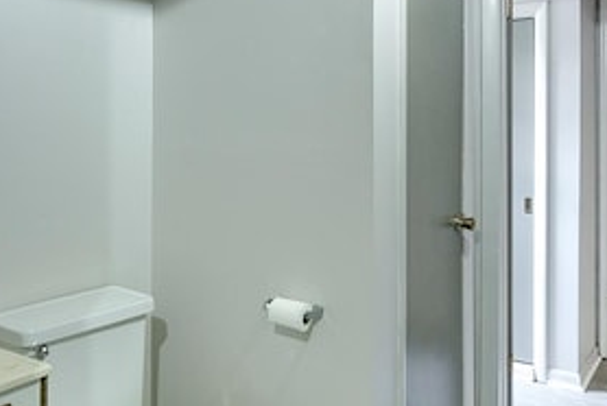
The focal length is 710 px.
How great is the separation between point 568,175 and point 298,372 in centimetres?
235

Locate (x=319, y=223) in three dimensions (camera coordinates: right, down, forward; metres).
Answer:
(0.04, 0.06, 2.18)

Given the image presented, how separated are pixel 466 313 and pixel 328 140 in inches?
41.5

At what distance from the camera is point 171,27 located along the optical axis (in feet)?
8.03

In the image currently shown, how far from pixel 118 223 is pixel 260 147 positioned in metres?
0.56

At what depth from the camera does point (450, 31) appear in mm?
2621

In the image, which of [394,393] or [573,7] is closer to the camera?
[394,393]

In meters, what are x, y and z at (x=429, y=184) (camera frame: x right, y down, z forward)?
(0.40, -0.06, 2.47)

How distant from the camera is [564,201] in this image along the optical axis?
402cm

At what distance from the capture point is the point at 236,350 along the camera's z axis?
92.7 inches

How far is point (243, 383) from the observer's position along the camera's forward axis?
2.34 meters

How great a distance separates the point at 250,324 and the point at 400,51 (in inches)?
38.2

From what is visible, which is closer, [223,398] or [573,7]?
[223,398]

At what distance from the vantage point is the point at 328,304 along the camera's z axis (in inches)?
85.9

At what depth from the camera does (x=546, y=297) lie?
4032 millimetres

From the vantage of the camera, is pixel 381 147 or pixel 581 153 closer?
pixel 381 147

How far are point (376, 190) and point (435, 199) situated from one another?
0.50m

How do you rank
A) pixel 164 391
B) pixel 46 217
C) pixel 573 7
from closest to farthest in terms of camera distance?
pixel 46 217 → pixel 164 391 → pixel 573 7

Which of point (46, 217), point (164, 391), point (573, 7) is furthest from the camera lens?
point (573, 7)

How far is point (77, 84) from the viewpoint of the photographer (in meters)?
2.19

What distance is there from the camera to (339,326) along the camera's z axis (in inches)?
85.2

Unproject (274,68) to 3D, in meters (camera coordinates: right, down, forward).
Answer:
(-0.10, -0.42, 2.25)

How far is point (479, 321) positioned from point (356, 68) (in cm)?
124
